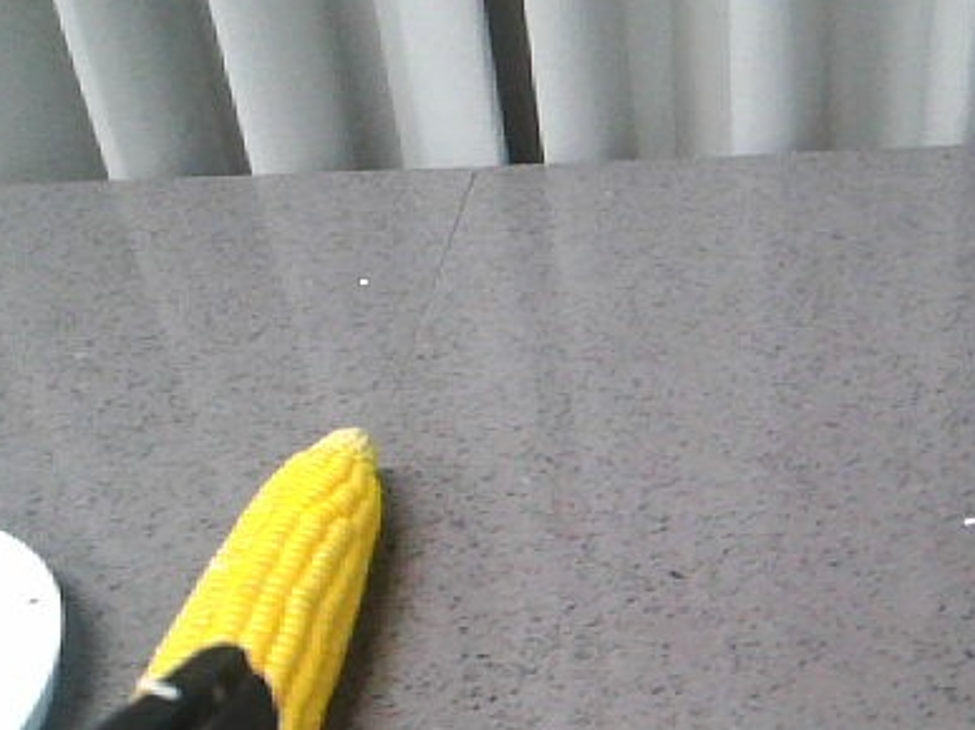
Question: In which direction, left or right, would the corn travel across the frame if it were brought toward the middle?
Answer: Right.

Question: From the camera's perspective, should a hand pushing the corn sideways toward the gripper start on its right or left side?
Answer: Left.

